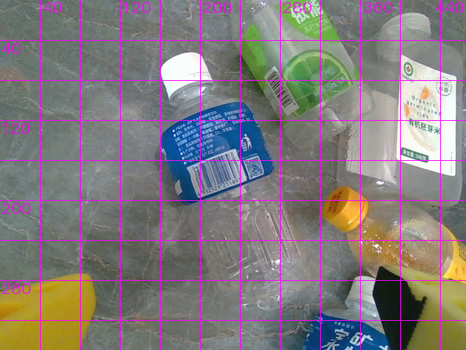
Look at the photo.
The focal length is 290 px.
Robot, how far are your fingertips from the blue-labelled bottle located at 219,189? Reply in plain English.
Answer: About 6.9 cm straight-line.
